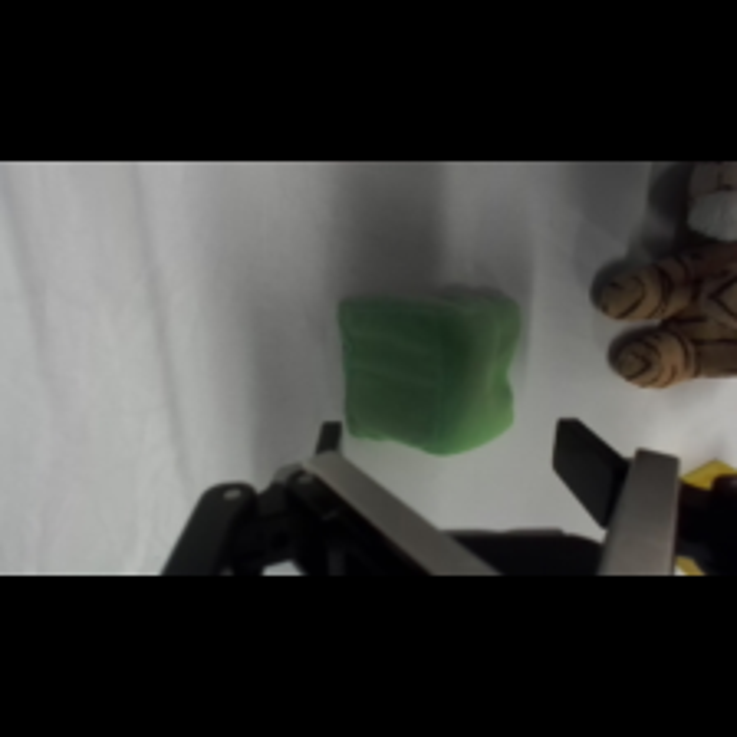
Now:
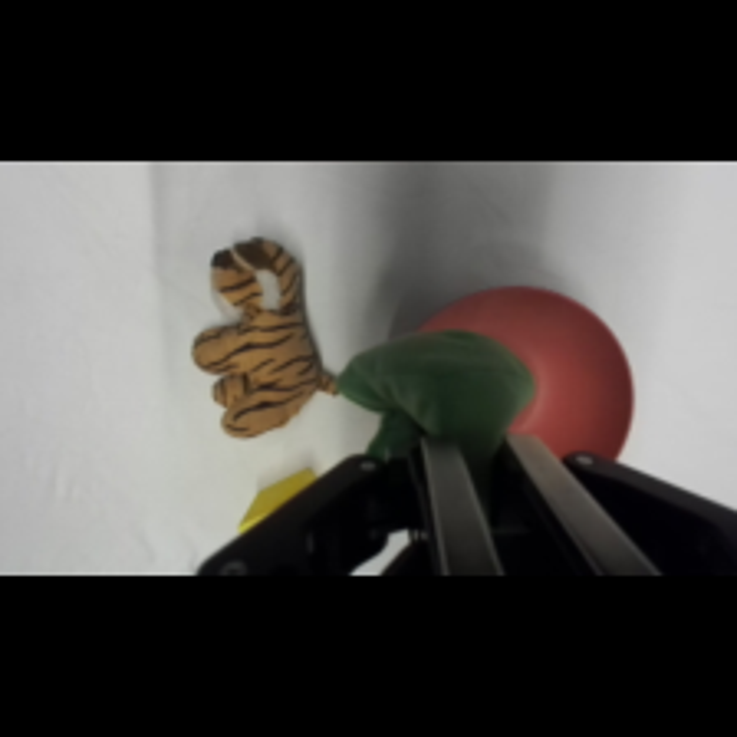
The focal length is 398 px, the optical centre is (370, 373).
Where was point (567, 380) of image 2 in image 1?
out of view
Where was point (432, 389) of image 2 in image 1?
moved
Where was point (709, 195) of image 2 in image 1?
out of view
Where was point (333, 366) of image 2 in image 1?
out of view
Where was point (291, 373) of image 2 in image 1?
out of view
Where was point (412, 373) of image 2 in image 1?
moved
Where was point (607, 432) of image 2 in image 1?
out of view
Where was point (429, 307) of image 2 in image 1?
out of view
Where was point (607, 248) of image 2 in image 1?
out of view
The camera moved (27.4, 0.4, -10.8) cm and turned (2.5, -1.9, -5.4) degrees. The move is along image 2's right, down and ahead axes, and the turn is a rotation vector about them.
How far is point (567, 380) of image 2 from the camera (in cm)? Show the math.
Same point in image 1: out of view, so can't triangulate
Depth: about 30.6 cm
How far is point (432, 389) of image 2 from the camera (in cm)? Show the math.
Same point in image 1: it moved, so can't triangulate
Depth: about 12.9 cm
